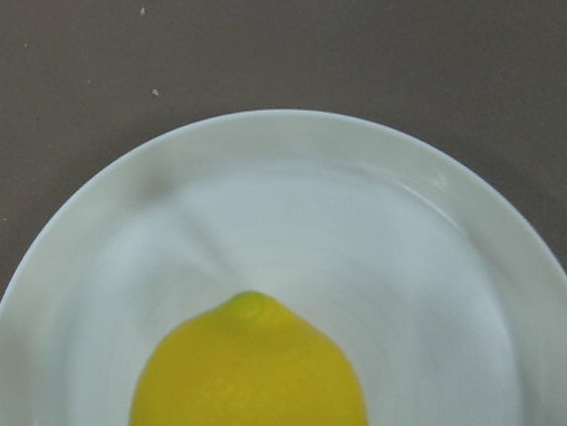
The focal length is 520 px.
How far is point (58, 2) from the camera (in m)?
0.190
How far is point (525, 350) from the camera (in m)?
0.155
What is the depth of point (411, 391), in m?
0.159
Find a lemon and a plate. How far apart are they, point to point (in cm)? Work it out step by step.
Lemon: at (246, 369), depth ≈ 15.0 cm
Plate: at (413, 225), depth ≈ 16.5 cm
Difference in the image plane ≈ 6.7 cm
Depth difference = 16.5 - 15.0 = 1.5 cm
Total distance = √(difference in the image plane² + depth difference²) = √(6.7² + 1.5²) = 6.9 cm
